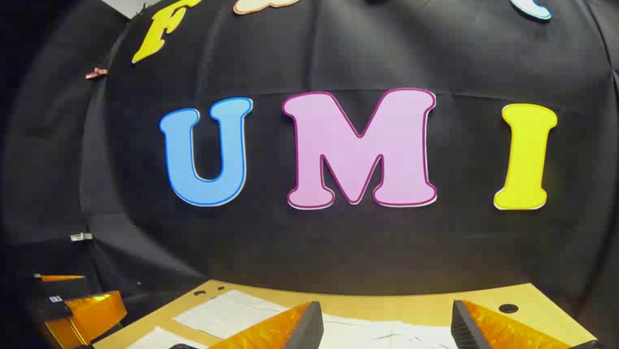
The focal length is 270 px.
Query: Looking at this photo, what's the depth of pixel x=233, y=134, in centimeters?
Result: 66.4
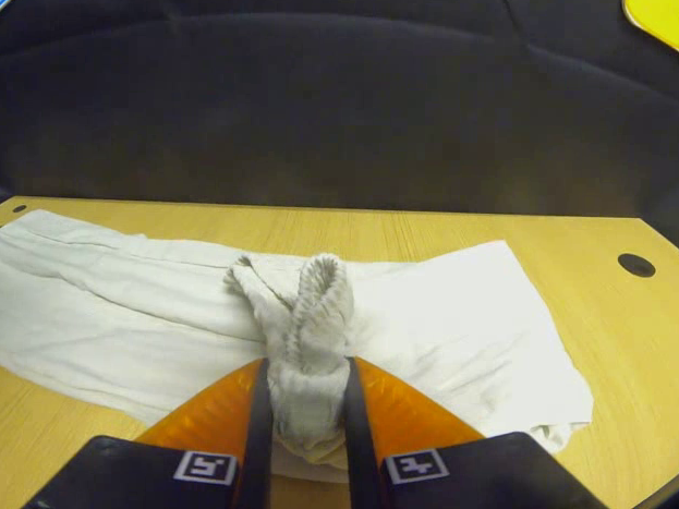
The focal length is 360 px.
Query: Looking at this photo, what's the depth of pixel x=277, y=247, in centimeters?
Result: 32.1
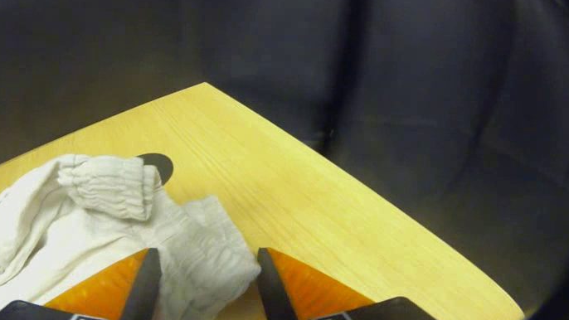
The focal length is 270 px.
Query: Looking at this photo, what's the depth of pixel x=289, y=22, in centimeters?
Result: 31.5
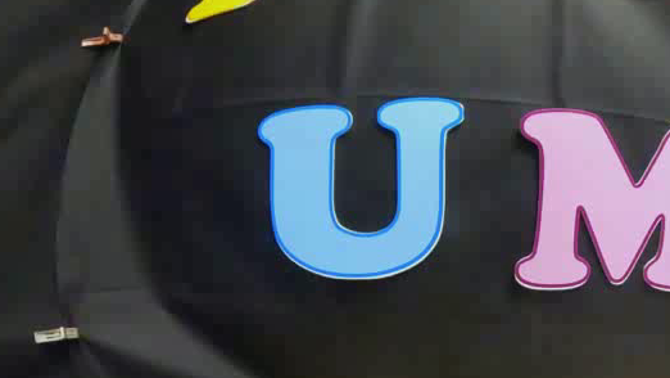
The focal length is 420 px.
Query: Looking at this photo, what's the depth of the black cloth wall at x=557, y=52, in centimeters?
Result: 56.5
